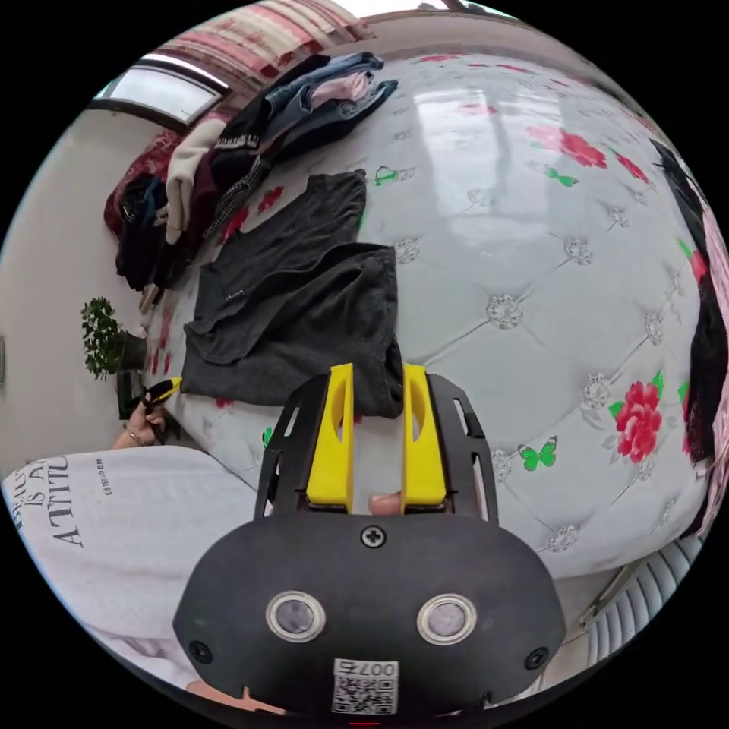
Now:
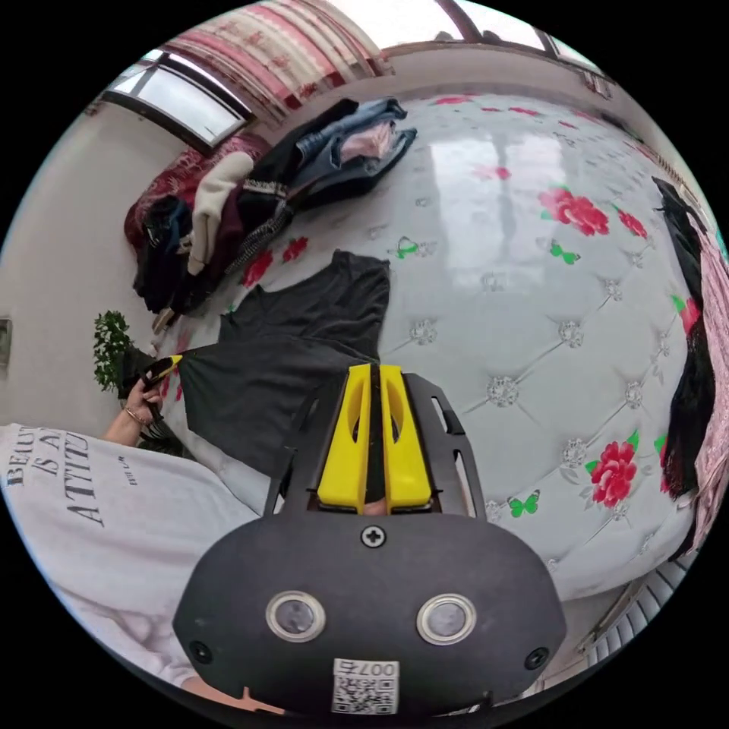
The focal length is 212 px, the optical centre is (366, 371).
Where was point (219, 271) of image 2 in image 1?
[197, 236]
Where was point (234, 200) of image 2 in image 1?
[207, 164]
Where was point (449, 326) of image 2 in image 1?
[435, 244]
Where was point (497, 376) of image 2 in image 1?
[496, 294]
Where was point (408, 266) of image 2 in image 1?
[387, 191]
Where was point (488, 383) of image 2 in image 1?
[486, 302]
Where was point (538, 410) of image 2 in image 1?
[549, 334]
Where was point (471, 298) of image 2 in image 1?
[459, 214]
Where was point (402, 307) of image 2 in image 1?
[380, 230]
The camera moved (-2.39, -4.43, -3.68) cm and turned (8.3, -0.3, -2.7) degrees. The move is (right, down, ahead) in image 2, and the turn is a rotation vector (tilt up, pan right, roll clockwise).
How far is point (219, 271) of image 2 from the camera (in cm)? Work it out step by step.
Same point in image 1: (197, 236)
Lens distortion: too large to triangulate
Depth by eye ≈ 55.3 cm
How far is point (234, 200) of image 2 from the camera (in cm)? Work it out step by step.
Same point in image 1: (207, 164)
Lens distortion: too large to triangulate
Depth by eye ≈ 39.7 cm
